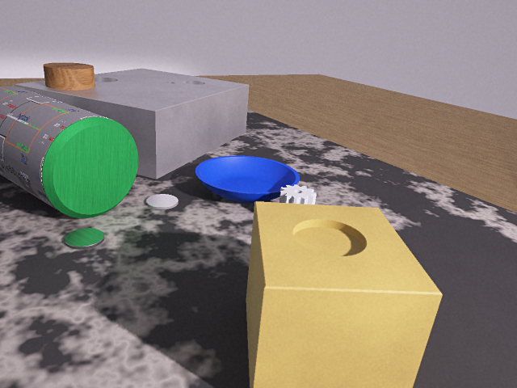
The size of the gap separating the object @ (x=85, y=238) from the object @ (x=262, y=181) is 7.9 centimetres.
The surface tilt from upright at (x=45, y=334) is 90°.
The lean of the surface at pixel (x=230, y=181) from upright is 89°.
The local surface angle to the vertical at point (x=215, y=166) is 40°.
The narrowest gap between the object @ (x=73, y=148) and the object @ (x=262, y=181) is 4.4 centimetres.
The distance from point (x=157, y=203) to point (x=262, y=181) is 9.2 centimetres.
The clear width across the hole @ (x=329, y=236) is 2.9 centimetres.
